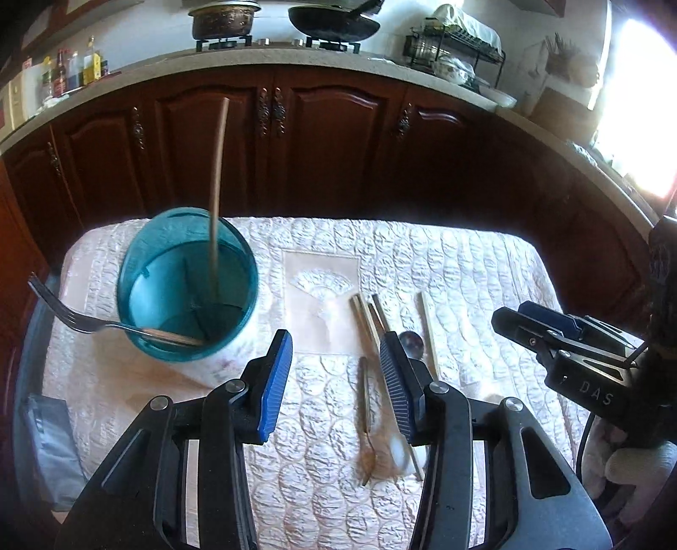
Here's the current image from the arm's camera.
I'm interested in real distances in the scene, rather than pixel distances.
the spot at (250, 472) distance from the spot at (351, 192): 34.7in
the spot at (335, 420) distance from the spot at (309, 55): 30.5in
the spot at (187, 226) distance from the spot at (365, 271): 8.9in
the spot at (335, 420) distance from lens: 9.2in
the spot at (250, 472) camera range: 7.2in
